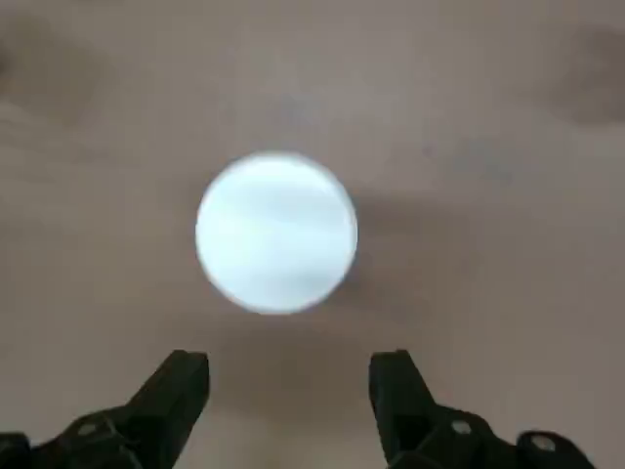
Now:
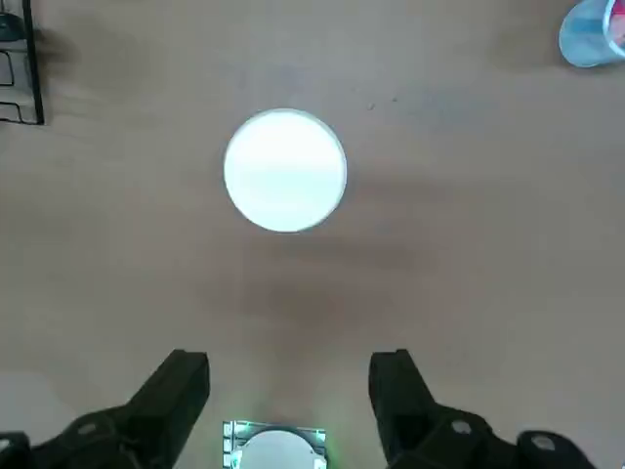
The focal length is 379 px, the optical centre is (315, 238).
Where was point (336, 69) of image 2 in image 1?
[349, 105]
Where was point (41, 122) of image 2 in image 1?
out of view
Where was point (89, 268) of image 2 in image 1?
[14, 334]
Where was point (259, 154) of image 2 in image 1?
[242, 207]
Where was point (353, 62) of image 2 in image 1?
[371, 96]
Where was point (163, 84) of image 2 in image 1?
[124, 110]
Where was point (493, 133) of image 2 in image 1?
[546, 197]
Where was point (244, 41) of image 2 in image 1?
[232, 62]
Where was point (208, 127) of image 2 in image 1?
[179, 167]
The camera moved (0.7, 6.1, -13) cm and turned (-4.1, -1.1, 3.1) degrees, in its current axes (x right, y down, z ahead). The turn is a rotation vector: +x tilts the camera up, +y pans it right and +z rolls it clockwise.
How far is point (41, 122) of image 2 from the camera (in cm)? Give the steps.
Same point in image 1: out of view, so can't triangulate
Depth by eye: about 55.8 cm
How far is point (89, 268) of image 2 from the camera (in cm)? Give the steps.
Same point in image 1: (14, 334)
Lens distortion: small
Without the rotation = (14, 334) rotated by (4.1, 1.1, -3.1) degrees = (35, 320)
Parallax in x = 35 - 89 = -54 px
Pixels from centre = 35 - 315 = -280 px
Depth = (focal length * move right - pixels from centre * move ahead) / parallax = (379 * 0.7 - (-280) * (-13)) / (-54) = (265.3 - 3640) / (-54) = -3374.7 / (-54) = 62.5 cm
